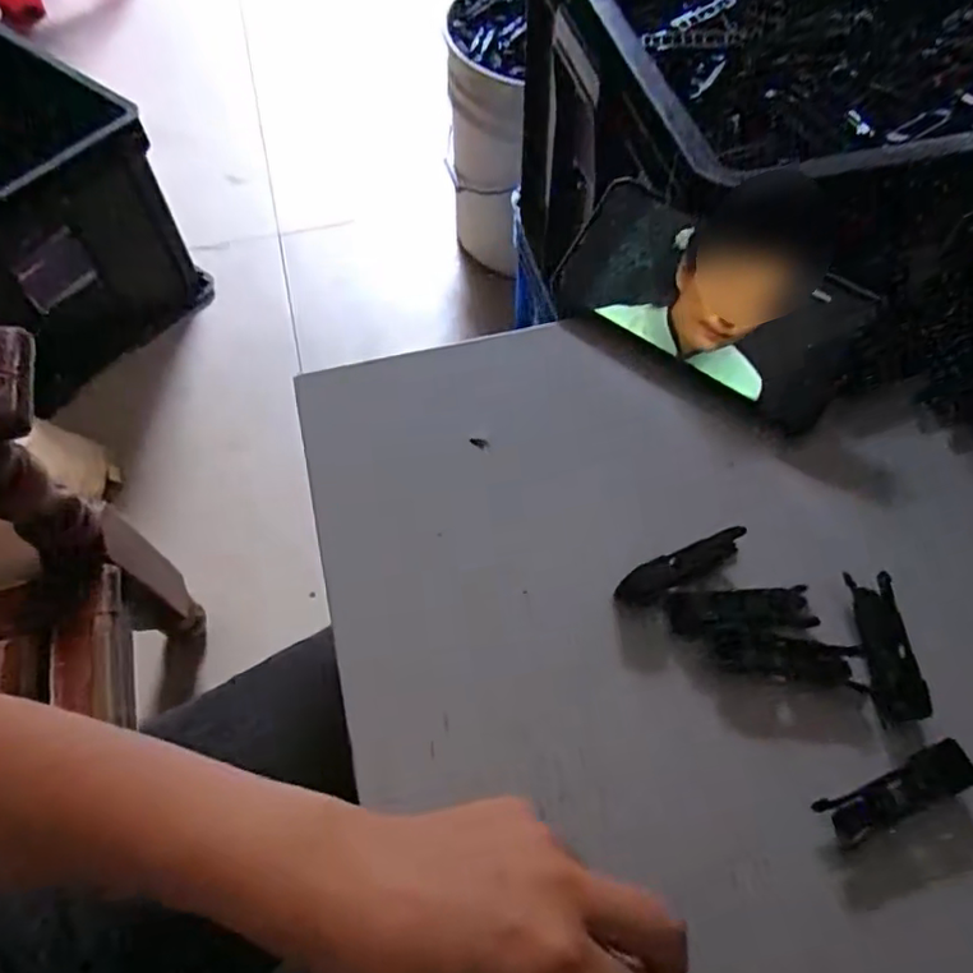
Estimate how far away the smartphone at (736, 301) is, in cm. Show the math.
Opposite edges: (604, 192), (858, 335)
Actual span across the view ≈ 16.1 cm
Span in the image = sqrt((858 - 604)^2 + (335 - 192)^2) = 291 px
Focal length ≈ 730 px
Depth = focal length * actual span / span in the image = 730 * 16.1 / 291 = 40.4 cm
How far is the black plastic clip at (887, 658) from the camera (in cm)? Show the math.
Opposite edges: (847, 573), (898, 725)
Actual span across the view ≈ 7.1 cm
Span in the image = sqrt((898 - 847)^2 + (725 - 573)^2) = 160 px
Depth = focal length * actual span / span in the image = 730 * 7.1 / 160 = 32.4 cm
